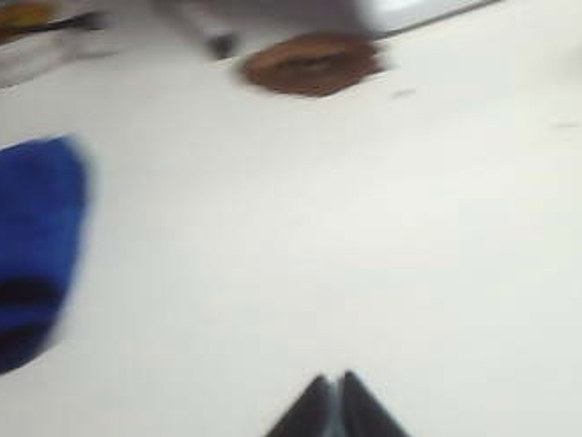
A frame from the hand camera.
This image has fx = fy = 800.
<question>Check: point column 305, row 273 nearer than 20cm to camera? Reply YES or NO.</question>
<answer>NO</answer>
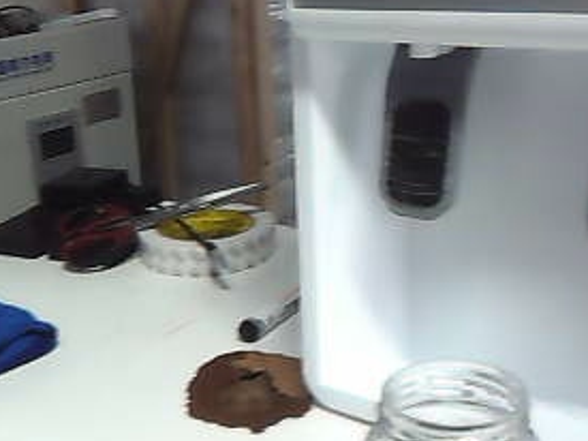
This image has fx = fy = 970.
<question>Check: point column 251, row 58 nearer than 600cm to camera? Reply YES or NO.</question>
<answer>YES</answer>
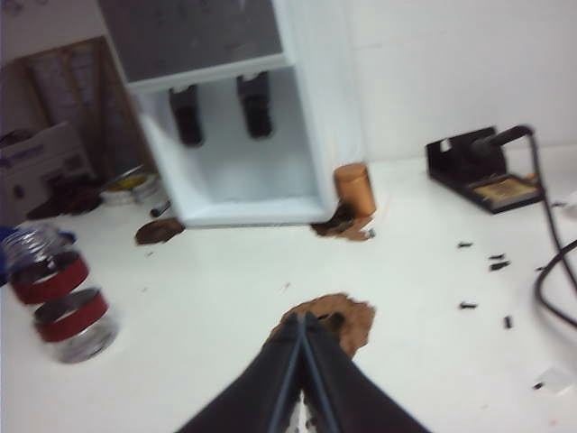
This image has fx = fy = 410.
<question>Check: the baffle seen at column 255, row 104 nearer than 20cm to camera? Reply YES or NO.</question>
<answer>NO</answer>
